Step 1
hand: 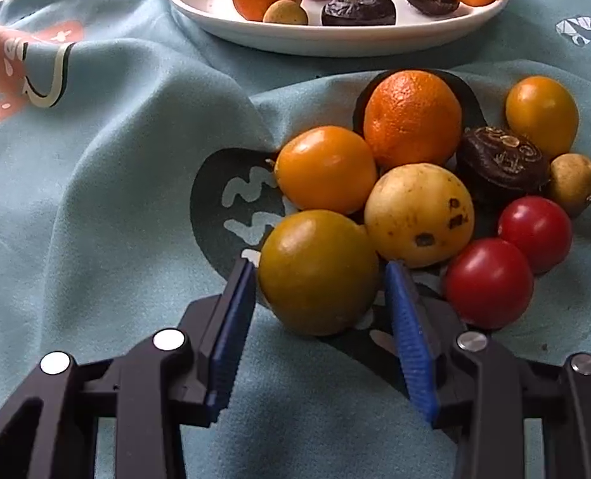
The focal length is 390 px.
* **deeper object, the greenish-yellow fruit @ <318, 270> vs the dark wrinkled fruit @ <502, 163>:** The dark wrinkled fruit.
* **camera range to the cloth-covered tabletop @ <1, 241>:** 15.3 cm.
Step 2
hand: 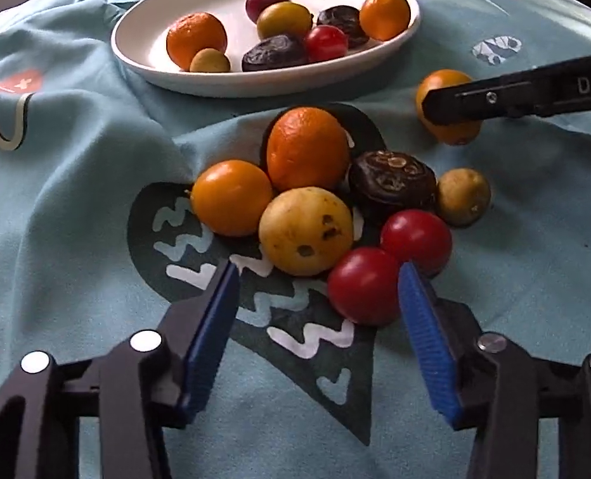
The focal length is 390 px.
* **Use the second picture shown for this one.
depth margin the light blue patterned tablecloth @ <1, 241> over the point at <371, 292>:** 3.9 cm.
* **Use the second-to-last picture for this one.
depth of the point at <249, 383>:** 12.2 cm.
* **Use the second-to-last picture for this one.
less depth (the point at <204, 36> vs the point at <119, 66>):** The point at <119, 66>.
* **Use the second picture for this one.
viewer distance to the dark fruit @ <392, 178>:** 17.1 cm.
